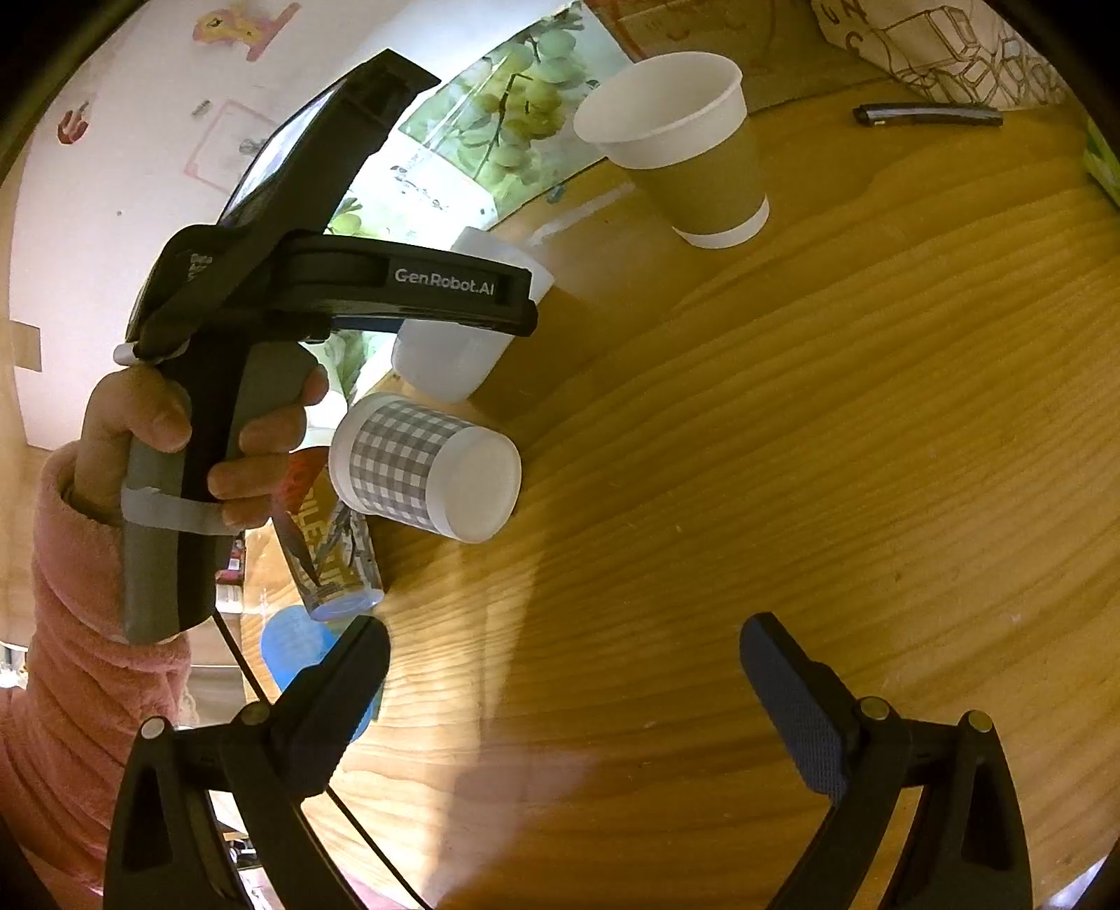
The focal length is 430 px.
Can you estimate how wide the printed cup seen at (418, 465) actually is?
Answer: About 5.4 cm across.
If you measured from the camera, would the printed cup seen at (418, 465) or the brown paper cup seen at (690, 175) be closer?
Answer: The brown paper cup is nearer.
